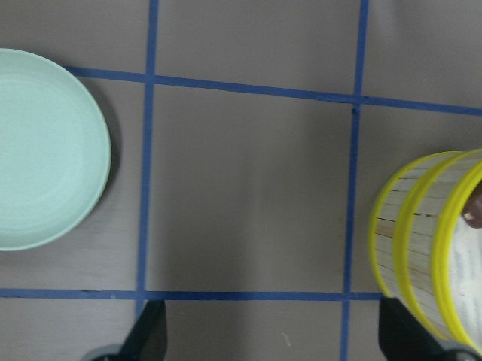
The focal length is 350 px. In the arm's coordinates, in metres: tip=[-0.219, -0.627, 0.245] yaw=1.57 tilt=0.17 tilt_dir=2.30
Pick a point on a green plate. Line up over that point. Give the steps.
Green plate: at (54, 131)
Where the gripper would land: (226, 233)
Error right in the picture ≈ -0.185 m
Error up in the picture ≈ 0.115 m
Picture right, in the arm's axes = (cos(yaw), sin(yaw)) = (cos(1.57), sin(1.57)) = (0.001, 1.000)
Picture up, in the arm's axes = (-sin(yaw), cos(yaw)) = (-1.000, 0.001)
Move = error right * picture right + error up * picture up = -0.185 * (0.001, 1.000) + 0.115 * (-1.000, 0.001) = (-0.115, -0.185) m
Target = tip + move = (-0.219, -0.627) + (-0.115, -0.185) = (-0.334, -0.812) m
Distance to move = sqrt((-0.115)^2 + (-0.185)^2) = 0.218 m
Lined up before moving (within 0.02 m)? 0.218 >= 0.02, so no
